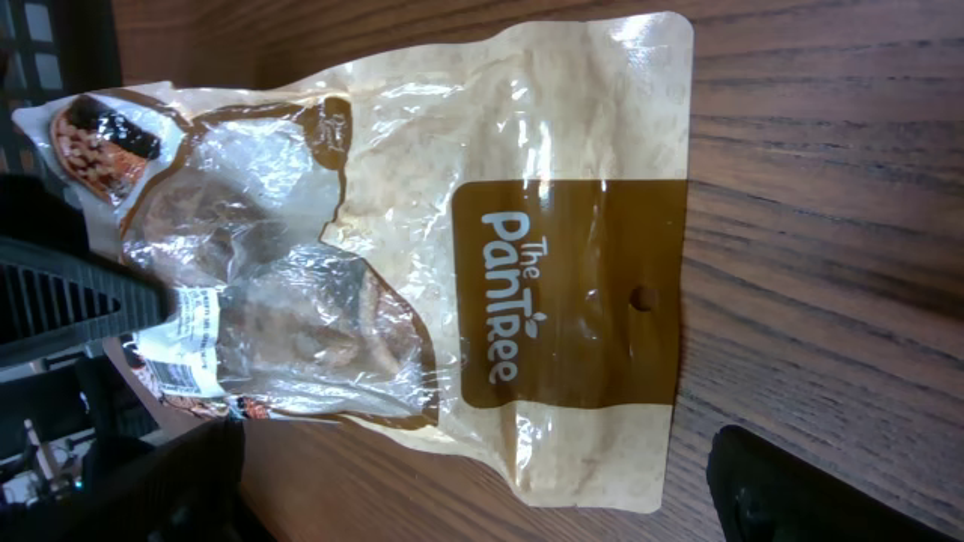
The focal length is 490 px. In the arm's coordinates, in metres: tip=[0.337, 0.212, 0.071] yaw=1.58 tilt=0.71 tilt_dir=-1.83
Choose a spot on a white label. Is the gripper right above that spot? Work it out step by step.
White label: pixel (175, 345)
Going straight down, the gripper lands at: (631, 337)
Error right in the picture: about -0.150 m
Error up in the picture: about -0.020 m
Picture right, in the arm's axes = (cos(yaw), sin(yaw)) = (cos(1.58), sin(1.58)) = (-0.009, 1.000)
Picture up, in the arm's axes = (-sin(yaw), cos(yaw)) = (-1.000, -0.009)
Move = error right * picture right + error up * picture up = -0.150 * (-0.009, 1.000) + (-0.020) * (-1.000, -0.009) = (0.021, -0.150) m
Target = tip + move = (0.337, 0.212) + (0.021, -0.150) = (0.358, 0.062) m
Distance to move = sqrt(0.021^2 + (-0.150)^2) = 0.151 m
Lined up (within 0.02 m)? 0.151 >= 0.02, so no
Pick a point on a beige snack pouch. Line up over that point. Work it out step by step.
Beige snack pouch: pixel (503, 328)
Going straight down, the gripper lands at: (631, 337)
Error right in the picture: about -0.037 m
Error up in the picture: about -0.002 m
Picture right, in the arm's axes = (cos(yaw), sin(yaw)) = (cos(1.58), sin(1.58)) = (-0.009, 1.000)
Picture up, in the arm's axes = (-sin(yaw), cos(yaw)) = (-1.000, -0.009)
Move = error right * picture right + error up * picture up = -0.037 * (-0.009, 1.000) + (-0.002) * (-1.000, -0.009) = (0.002, -0.037) m
Target = tip + move = (0.337, 0.212) + (0.002, -0.037) = (0.339, 0.175) m
Distance to move = sqrt(0.002^2 + (-0.037)^2) = 0.037 m
Lined up to begin with (within 0.02 m)? 0.037 >= 0.02, so no
